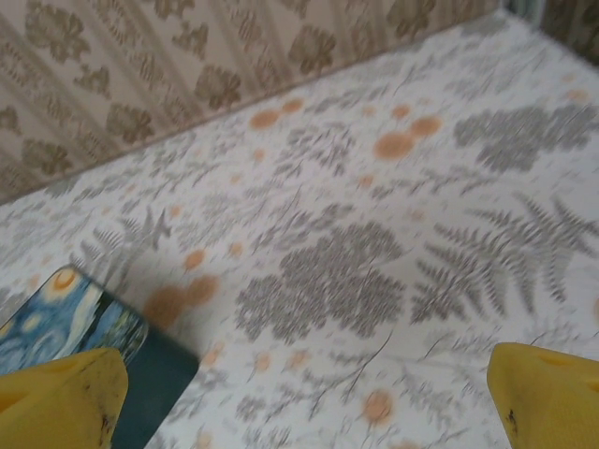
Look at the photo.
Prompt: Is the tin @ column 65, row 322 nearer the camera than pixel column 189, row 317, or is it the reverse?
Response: The tin @ column 65, row 322 is nearer the lens.

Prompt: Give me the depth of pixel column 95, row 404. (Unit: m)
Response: 0.081 metres from the camera.

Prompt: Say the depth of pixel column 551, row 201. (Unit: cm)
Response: The camera is 29.5 centimetres from pixel column 551, row 201.

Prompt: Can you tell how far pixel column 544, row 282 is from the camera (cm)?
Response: Estimated at 26.0 centimetres.

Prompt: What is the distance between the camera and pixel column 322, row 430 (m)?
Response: Pixel column 322, row 430 sits about 0.246 metres away.

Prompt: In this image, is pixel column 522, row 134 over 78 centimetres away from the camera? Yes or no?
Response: no

